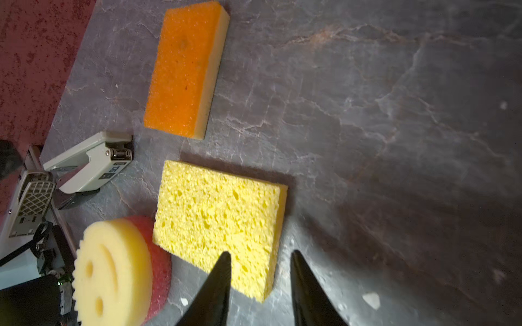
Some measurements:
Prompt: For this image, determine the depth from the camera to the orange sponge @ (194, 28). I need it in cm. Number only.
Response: 16.8

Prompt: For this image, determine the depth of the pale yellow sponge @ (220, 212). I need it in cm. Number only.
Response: 14.5

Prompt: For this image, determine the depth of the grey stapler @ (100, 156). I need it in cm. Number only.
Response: 20.9

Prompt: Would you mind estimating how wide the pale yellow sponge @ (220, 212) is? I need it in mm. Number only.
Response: 76

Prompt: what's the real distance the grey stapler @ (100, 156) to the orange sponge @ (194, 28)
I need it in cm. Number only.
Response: 16.9

